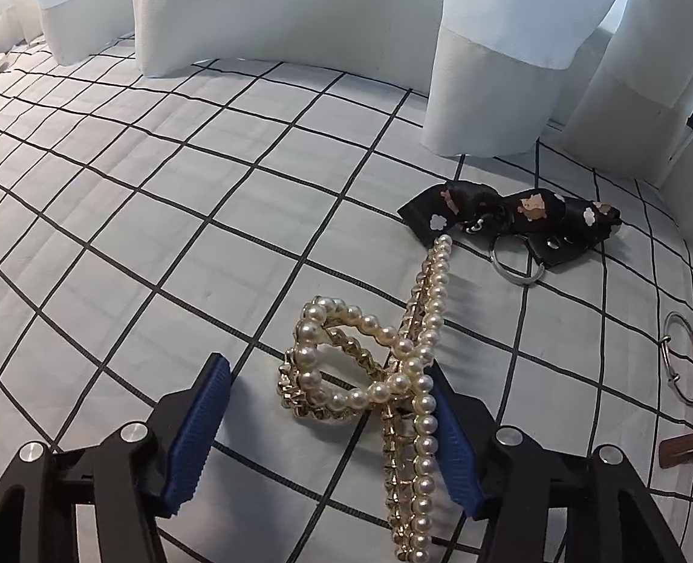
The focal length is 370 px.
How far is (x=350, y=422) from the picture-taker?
0.118 m

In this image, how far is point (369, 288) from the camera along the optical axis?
0.473 ft

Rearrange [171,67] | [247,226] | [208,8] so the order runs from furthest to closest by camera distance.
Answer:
[171,67] > [208,8] > [247,226]

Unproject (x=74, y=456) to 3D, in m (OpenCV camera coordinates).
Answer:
(-0.065, 0.044, 0.065)

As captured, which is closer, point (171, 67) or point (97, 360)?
point (97, 360)

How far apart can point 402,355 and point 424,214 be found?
69 millimetres

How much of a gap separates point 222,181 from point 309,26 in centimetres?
14.0

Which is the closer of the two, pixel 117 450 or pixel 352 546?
pixel 117 450

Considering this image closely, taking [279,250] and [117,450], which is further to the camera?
[279,250]

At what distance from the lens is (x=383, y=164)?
18.1cm

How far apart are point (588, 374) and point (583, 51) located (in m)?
0.191

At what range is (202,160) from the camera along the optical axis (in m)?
0.172

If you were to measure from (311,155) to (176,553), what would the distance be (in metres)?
0.182

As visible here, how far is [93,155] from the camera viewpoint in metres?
0.170

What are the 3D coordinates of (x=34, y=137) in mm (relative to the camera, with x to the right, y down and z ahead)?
(-219, -100, 177)

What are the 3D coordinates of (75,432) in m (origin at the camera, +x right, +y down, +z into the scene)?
(-0.097, 0.057, 0.101)

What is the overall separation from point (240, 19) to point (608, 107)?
9.72 inches

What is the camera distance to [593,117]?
0.182 metres

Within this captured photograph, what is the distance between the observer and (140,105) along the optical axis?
0.642ft

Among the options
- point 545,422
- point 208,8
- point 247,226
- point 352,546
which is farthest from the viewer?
point 208,8

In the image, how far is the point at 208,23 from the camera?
19.1 centimetres

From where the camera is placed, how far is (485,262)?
0.156 m

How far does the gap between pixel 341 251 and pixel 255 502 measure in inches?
3.96
